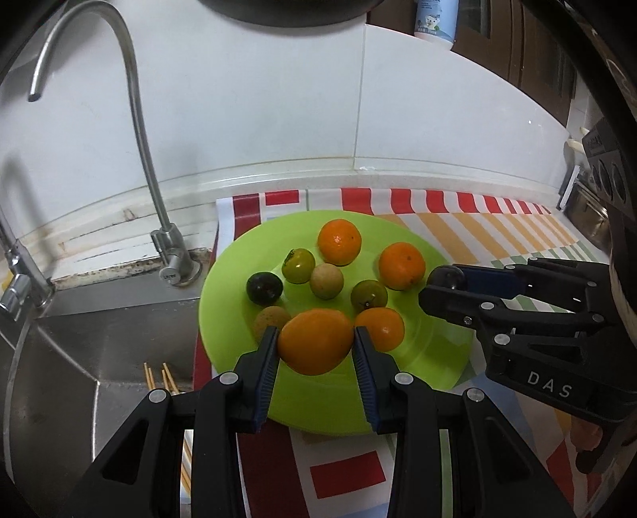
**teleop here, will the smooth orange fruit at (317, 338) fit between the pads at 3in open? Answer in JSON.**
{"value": true}

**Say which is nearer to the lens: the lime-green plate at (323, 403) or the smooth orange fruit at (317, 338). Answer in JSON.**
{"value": "smooth orange fruit"}

